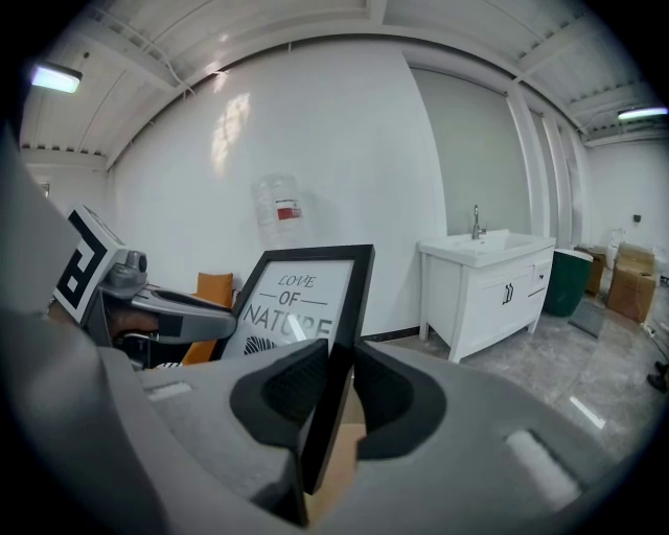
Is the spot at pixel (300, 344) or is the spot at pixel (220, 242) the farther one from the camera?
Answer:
spot at pixel (220, 242)
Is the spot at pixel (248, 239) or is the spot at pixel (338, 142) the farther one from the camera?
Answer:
spot at pixel (248, 239)
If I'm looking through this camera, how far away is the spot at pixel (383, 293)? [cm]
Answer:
117.9
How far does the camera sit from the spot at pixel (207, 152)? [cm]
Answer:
93.3
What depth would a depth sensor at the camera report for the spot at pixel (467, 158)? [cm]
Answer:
104.2
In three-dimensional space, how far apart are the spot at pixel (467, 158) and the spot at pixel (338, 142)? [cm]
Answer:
119.6
